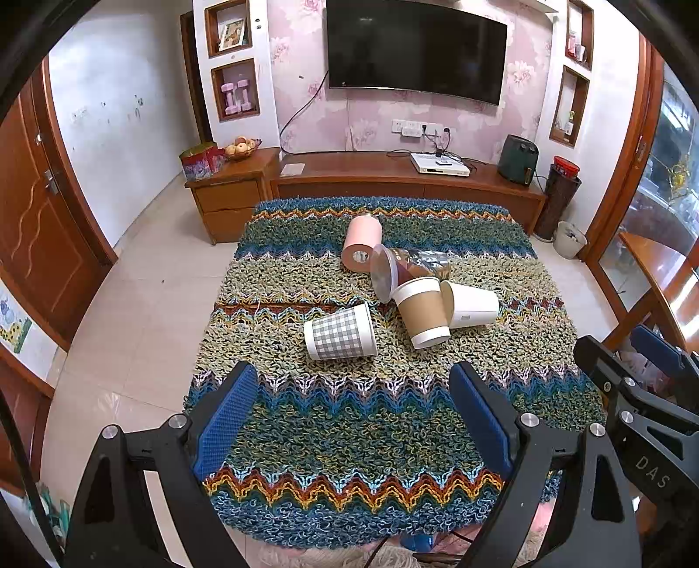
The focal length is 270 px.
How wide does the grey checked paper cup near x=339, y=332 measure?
I'd put it at 5.7 cm.
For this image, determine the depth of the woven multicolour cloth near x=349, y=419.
30.6 cm.
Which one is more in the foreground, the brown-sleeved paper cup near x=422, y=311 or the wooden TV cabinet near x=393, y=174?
The brown-sleeved paper cup is closer.
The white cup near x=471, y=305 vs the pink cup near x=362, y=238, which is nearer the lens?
Going with the white cup.
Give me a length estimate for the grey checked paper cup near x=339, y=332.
I'd say 8.4 cm.
